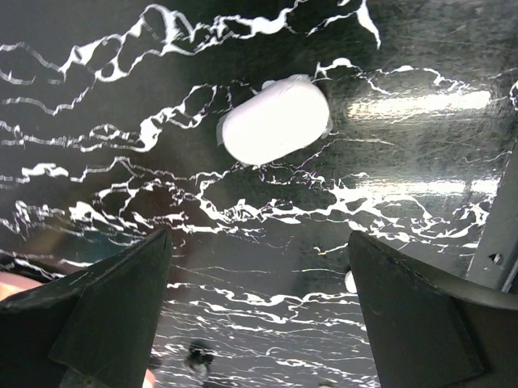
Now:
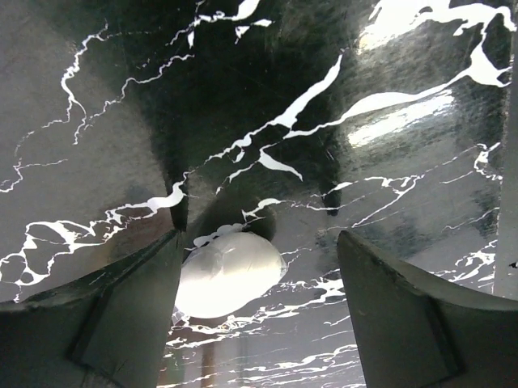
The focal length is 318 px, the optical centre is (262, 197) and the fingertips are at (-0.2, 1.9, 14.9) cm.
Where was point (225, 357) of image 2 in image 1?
[206, 261]
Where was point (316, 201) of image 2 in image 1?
[378, 78]
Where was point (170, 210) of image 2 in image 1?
[264, 38]
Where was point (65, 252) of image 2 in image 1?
[157, 52]
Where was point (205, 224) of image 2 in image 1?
[283, 66]
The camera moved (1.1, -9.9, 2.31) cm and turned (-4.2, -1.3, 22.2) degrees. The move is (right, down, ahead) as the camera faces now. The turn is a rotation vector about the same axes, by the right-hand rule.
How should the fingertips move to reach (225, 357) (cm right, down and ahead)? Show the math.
In image 1: (206, 261)
Lens distortion: small
Without the rotation = (206, 261) rotated by (4.2, 1.3, -22.2) degrees = (237, 252)
Parallax in y = 252 − 357 = -105 px
Pixels from centre = 252 − 197 = 55 px
Depth = (focal length × move down − pixels from centre × move ahead) / parallax = (318 × (-9.9) − 55 × 2.31) / (-105) = (-3148.2 − 127.05) / (-105) = -3275.25 / (-105) = 31.2 cm
Right of the camera ≈ -3.6 cm
Down from the camera ≈ 15.9 cm
From the fingertips = (right, down, depth) − fingertips = (-3.6, 15.9, 31.2) − (-0.2, 1.9, 14.9) = (-3.4, 14.0, 16.3) cm
Is that point where the fingertips would close? no
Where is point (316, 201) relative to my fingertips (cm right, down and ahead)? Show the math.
In image 1: (378, 78)
Lens distortion: small
Without the rotation = (378, 78) rotated by (4.2, 1.3, -22.2) degrees = (330, 12)
Parallax in y = 12 − 201 = -189 px
Pixels from centre = 12 − 197 = -185 px
Depth = (focal length × move down − pixels from centre × move ahead) / parallax = (318 × (-9.9) − (-185) × 2.31) / (-189) = (-3148.2 − (-427.35)) / (-189) = -2720.85 / (-189) = 14.4 cm
Right of the camera = (x − centre x) × depth / focal length = (316 − 262) × 14.4 / 318 = 2.4 cm
Down from the camera = (y − centre y) × depth / focal length = (201 − 197) × 14.4 / 318 = 0.2 cm
From the fingertips = (right, down, depth) − fingertips = (2.4, 0.2, 14.4) − (-0.2, 1.9, 14.9) = (2.6, -1.7, -0.5) cm
Is that point where the fingertips would close? maybe
